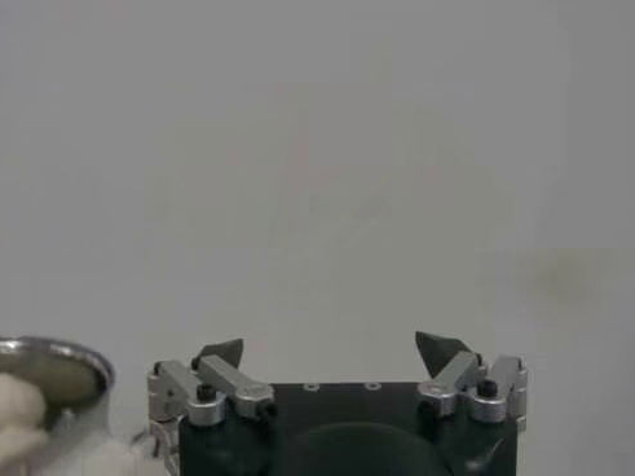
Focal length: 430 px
Q1. Depth estimate for the spot at pixel column 558, row 340, please. [centimetres]
A1. About 52.1 centimeters

Q2. Range to the spot at pixel column 7, row 308 (centimetres)?
A2. About 67.9 centimeters

Q3. Please report the distance between the lens and the spot at pixel column 556, row 292. [centimetres]
A3. About 52.0 centimeters

Q4. Need depth of the spot at pixel column 292, row 69 from the camera. [centimetres]
A4. About 57.6 centimeters

